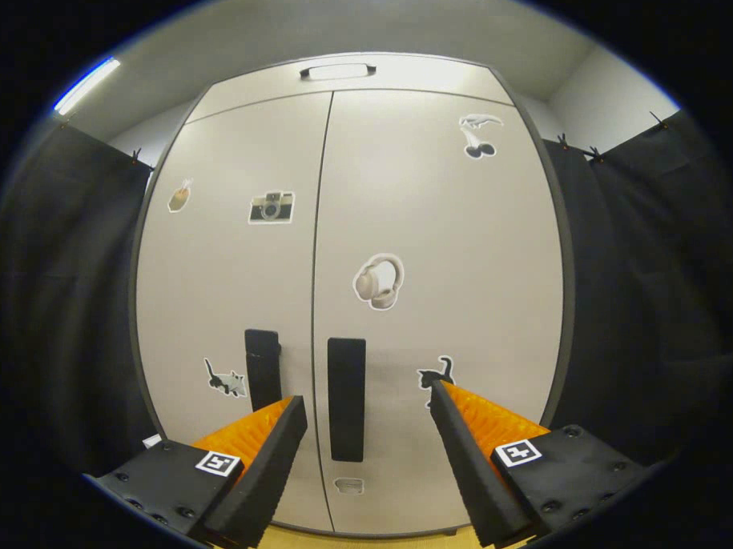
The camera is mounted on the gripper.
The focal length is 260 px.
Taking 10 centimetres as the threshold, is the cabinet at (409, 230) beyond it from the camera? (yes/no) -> yes
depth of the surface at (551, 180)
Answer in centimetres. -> 22.5
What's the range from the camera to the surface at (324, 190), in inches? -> 9.5
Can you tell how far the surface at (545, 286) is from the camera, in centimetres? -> 21.3
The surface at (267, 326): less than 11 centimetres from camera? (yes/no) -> no
